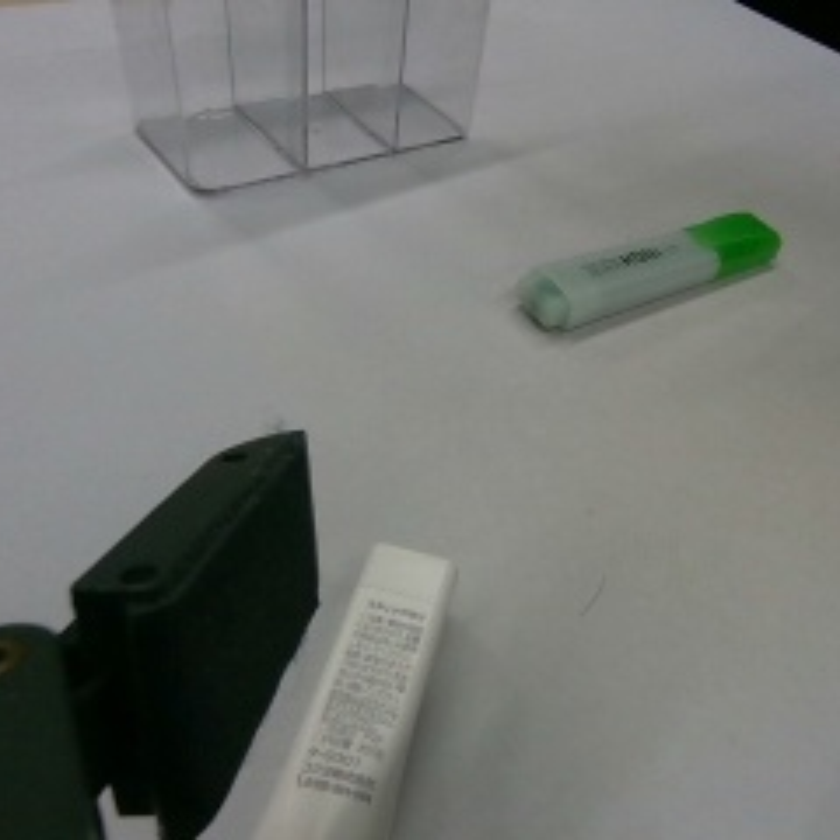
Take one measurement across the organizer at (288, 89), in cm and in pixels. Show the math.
Physical size ≈ 13.2 cm
Edge pixels: (131, 96), (474, 96)
Size in the image = 474 − 131 = 343 px
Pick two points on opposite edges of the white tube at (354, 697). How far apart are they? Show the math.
Physical size ≈ 1.8 cm
Edge pixels: (321, 686), (414, 717)
Size in the image = √((414 − 321)² + (717 − 686)²) = 98 px
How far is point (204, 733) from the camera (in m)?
0.068
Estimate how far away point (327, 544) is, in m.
0.184
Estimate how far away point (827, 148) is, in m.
0.414
